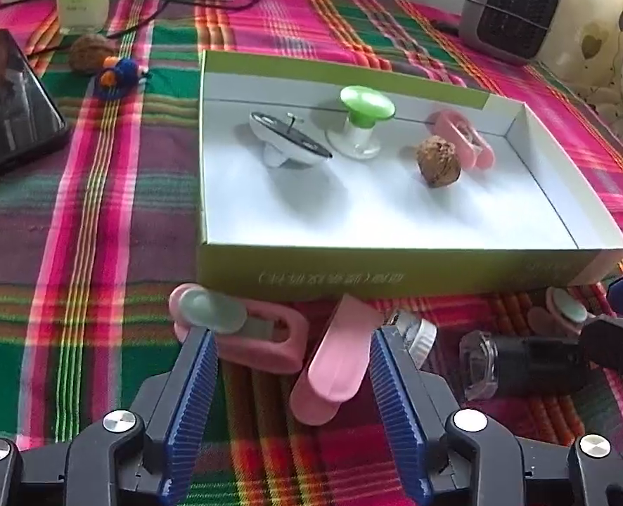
**What distance separates the point at (251,448) from the camera, in centimeters?**
around 13.6 centimeters

**What distance separates the point at (150,178) from the camera, in centimeters?**
around 19.9 centimeters

**What distance separates the point at (589,210) from the camera, in centimeters?**
around 24.0 centimeters

